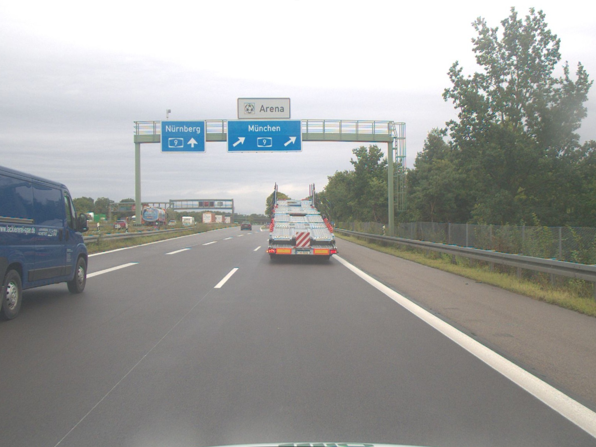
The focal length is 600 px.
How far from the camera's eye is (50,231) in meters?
10.7

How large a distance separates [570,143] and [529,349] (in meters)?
25.4

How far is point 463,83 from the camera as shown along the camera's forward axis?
28.2 meters

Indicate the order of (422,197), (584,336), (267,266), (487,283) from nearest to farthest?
(584,336), (487,283), (267,266), (422,197)

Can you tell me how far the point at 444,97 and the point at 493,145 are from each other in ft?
16.1

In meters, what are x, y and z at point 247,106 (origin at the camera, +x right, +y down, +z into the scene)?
(-3.74, -8.20, 44.09)

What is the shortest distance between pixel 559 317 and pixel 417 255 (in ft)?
51.7

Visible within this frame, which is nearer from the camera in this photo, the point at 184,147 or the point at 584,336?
the point at 584,336

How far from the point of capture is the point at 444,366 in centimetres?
654

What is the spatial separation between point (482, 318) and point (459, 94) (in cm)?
2009

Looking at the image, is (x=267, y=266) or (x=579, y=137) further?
(x=579, y=137)

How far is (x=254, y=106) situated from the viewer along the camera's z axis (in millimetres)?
44125

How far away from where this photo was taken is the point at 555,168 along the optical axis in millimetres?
31550

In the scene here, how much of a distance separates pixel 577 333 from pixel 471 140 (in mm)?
22798

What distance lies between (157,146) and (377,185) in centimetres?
3781

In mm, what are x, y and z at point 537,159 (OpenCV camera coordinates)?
(10830, -2763, 27285)

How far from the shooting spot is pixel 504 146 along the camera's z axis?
30029 mm

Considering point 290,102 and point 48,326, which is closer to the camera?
point 48,326

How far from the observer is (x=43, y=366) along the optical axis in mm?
6252

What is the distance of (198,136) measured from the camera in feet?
144

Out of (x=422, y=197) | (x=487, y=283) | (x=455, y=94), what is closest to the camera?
(x=487, y=283)

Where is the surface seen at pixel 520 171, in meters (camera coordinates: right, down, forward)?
(11.62, -2.57, 31.52)

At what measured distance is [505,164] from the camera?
34135 millimetres
